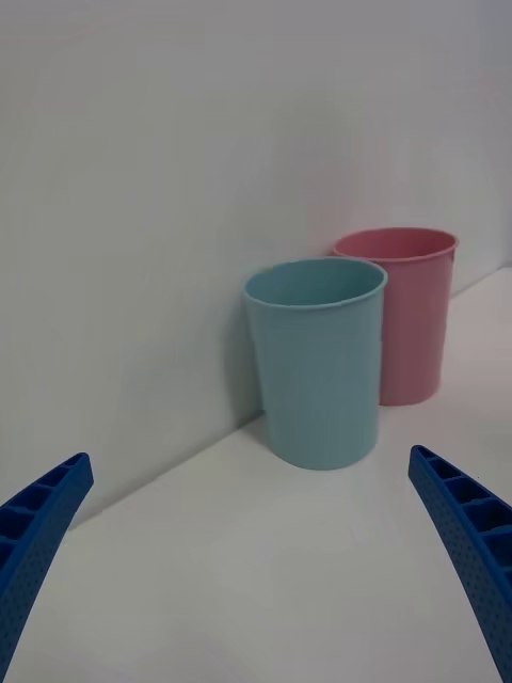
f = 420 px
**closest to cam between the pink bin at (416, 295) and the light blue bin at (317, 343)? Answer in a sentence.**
In this photo, of the pink bin at (416, 295) and the light blue bin at (317, 343), the one closer to the camera is the light blue bin.

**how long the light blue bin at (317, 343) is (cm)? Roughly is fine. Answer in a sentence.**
The estimated length of the light blue bin at (317, 343) is 27 cm.

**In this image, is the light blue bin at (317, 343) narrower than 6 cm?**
No

